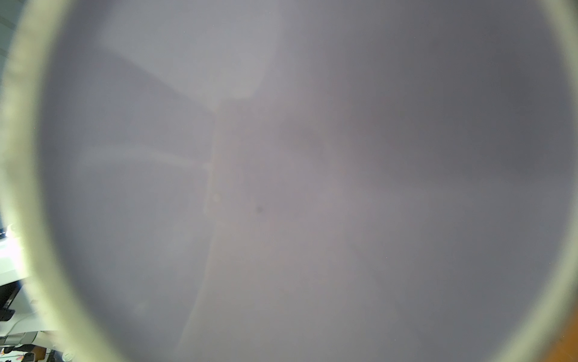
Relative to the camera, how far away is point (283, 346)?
6.3cm

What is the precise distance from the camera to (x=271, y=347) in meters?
0.06

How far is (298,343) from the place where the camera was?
0.06 metres
